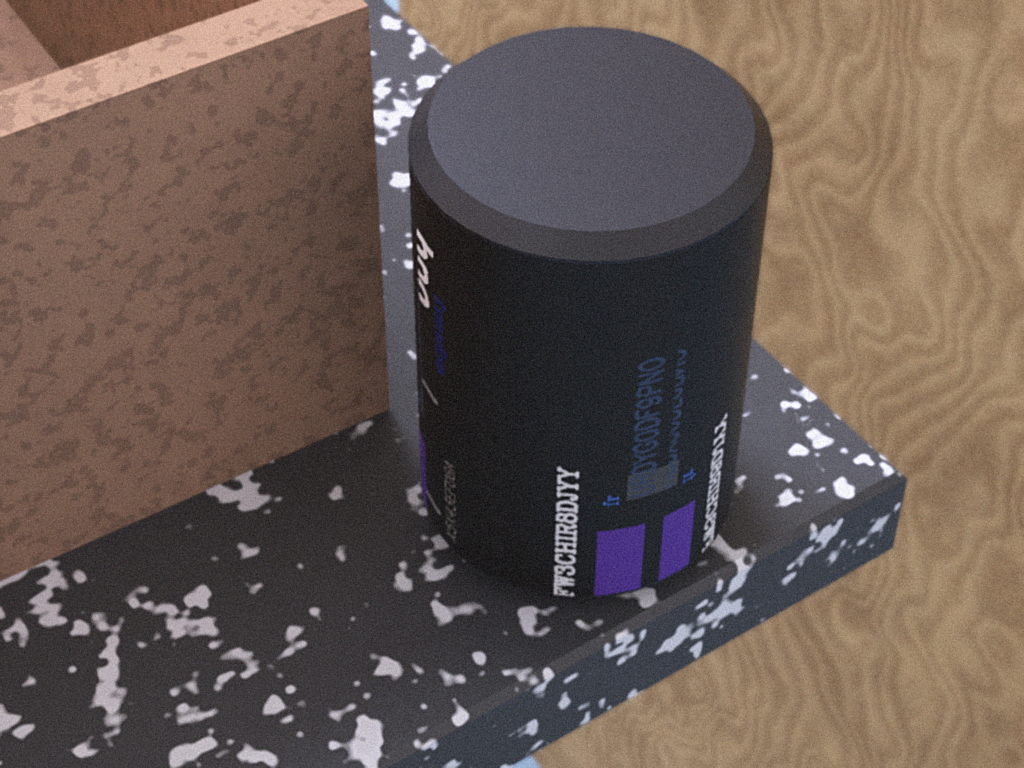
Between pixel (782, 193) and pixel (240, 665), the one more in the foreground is pixel (240, 665).
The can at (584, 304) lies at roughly 40.8 centimeters from the camera.
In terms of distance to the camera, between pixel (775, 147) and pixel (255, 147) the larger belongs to pixel (775, 147).
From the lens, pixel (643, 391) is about 42.7 centimeters away.
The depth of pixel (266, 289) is 46.9 centimeters.
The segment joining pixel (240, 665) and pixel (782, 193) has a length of 56.1 centimeters.
